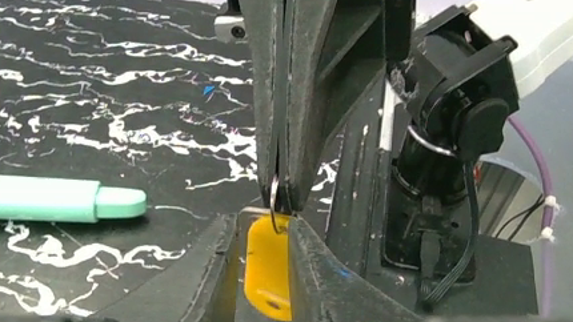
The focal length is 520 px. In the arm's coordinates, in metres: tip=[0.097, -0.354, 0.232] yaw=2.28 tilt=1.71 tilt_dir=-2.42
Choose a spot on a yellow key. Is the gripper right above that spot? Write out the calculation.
Yellow key: at (268, 270)
Going straight down, the gripper lands at: (259, 265)
Gap right in the picture ~ 0.003 m
Gap up in the picture ~ 0.002 m
Picture right, in the arm's axes = (cos(yaw), sin(yaw)) = (cos(2.28), sin(2.28)) = (-0.651, 0.759)
Picture up, in the arm's axes = (-sin(yaw), cos(yaw)) = (-0.759, -0.651)
Move = gap right * picture right + gap up * picture up = 0.003 * (-0.651, 0.759) + 0.002 * (-0.759, -0.651) = (-0.003, 0.001) m
Goal = tip + move = (0.097, -0.354) + (-0.003, 0.001) = (0.094, -0.353) m
Length of the move = sqrt((-0.003)**2 + 0.001**2) = 0.003 m
Lined up (within 0.02 m)? 0.003 < 0.02, so yes
